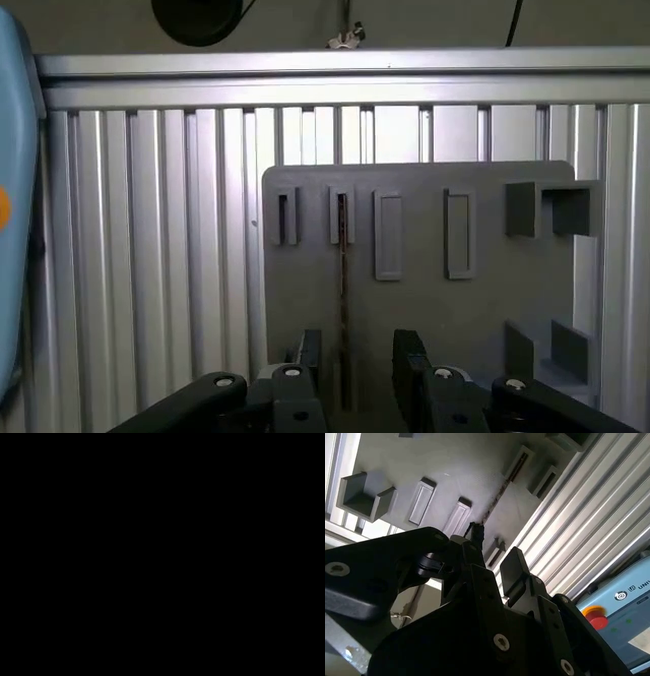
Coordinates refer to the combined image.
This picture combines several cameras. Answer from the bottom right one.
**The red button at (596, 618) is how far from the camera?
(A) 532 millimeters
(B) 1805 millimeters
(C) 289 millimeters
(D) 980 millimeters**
(C)

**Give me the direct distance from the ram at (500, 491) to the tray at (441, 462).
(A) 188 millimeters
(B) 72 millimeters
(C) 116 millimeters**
(B)

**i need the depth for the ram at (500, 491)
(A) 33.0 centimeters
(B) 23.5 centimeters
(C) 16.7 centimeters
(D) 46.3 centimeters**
(B)

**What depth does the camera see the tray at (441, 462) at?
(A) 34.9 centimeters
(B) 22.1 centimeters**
(B)

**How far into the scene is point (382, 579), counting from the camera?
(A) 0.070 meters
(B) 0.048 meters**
(A)

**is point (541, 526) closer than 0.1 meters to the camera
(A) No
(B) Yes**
(A)

